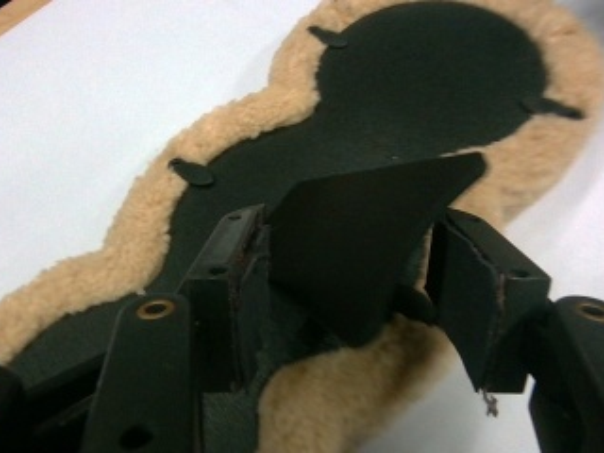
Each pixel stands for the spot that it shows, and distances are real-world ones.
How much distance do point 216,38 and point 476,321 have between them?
0.224m

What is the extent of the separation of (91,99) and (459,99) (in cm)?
19.8

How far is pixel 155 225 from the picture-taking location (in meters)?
0.145

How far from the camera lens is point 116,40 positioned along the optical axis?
259 millimetres

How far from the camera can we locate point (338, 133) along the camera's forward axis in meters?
0.154

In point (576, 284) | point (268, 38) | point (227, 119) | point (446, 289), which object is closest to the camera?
point (446, 289)

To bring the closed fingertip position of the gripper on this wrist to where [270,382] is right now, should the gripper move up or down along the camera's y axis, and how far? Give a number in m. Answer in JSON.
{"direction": "down", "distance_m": 0.041}

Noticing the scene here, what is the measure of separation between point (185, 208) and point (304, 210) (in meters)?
0.053

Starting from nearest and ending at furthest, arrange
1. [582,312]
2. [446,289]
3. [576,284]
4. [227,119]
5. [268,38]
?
[582,312], [446,289], [576,284], [227,119], [268,38]

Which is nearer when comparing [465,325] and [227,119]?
[465,325]

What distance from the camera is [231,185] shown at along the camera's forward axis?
0.495 ft

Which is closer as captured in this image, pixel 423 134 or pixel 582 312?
pixel 582 312

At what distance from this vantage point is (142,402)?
51 mm

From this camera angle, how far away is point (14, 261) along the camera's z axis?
186 mm

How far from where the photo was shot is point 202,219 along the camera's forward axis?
0.478 ft

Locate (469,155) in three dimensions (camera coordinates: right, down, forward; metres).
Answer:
(0.038, -0.016, 0.092)

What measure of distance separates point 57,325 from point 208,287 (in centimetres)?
9.2

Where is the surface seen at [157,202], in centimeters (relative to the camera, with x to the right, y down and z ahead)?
(-5.2, -0.9, 14.9)

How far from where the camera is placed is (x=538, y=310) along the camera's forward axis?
7.1cm

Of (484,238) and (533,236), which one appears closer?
(484,238)

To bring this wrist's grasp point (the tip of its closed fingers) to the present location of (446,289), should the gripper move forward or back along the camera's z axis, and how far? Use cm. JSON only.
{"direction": "back", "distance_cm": 1.9}

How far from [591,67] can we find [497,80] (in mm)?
33

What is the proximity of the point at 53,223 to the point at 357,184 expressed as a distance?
156 millimetres

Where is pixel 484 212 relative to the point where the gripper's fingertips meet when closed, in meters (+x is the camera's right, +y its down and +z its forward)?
(0.040, -0.006, 0.006)

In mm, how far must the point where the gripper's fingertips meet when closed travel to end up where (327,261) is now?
16

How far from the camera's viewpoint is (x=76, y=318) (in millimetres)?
135

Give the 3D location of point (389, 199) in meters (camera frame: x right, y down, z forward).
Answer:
(0.021, -0.006, 0.096)
